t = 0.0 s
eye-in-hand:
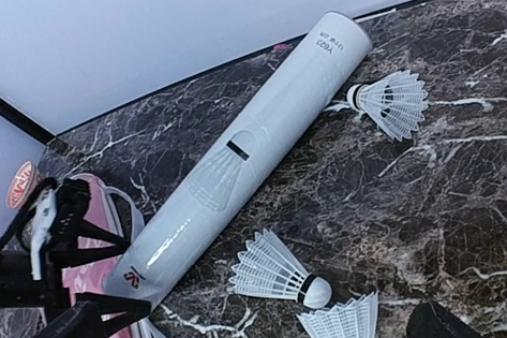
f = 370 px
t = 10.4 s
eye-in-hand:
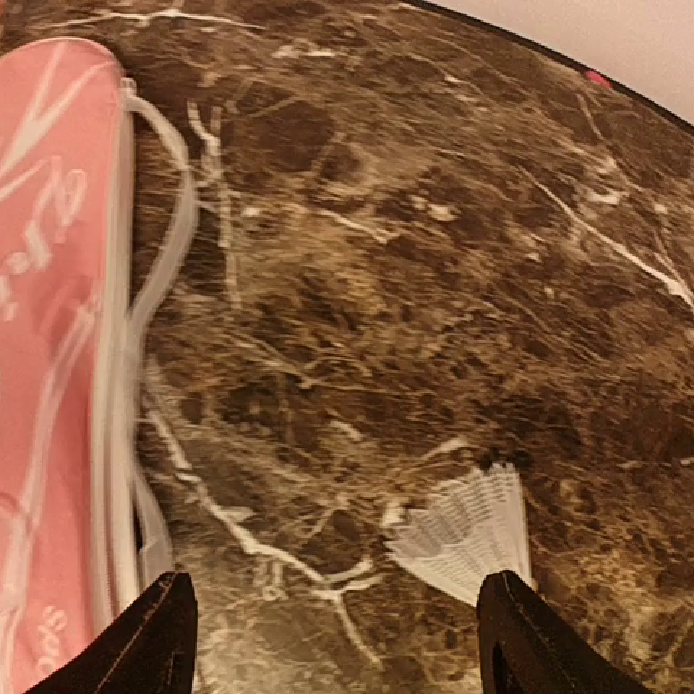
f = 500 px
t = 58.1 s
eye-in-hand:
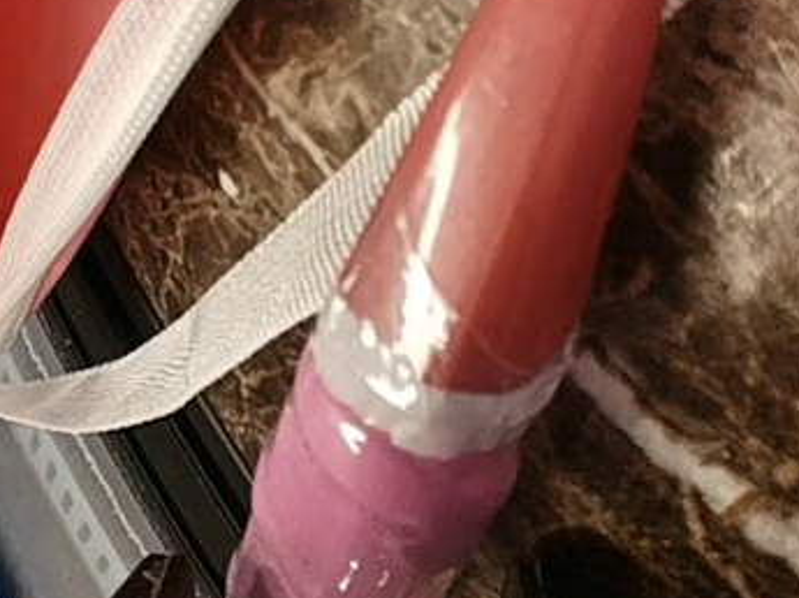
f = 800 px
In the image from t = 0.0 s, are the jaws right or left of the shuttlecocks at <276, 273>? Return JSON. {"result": "left"}
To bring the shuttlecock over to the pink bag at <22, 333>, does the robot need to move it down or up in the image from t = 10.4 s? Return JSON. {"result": "up"}
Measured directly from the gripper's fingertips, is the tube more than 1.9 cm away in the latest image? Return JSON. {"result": true}
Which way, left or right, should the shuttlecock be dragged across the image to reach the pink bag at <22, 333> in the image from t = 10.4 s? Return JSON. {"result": "left"}
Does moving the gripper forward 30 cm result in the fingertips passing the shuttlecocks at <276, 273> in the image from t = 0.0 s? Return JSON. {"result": true}
